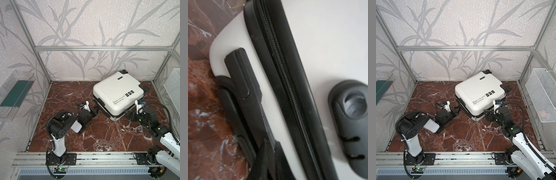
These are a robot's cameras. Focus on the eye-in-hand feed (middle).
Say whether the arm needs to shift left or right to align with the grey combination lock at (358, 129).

For the grey combination lock at (358, 129), it's right.

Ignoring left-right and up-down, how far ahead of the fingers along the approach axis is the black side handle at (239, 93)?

2.9 centimetres ahead.

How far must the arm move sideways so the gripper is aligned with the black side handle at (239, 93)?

3.1 centimetres to the left, more or less.

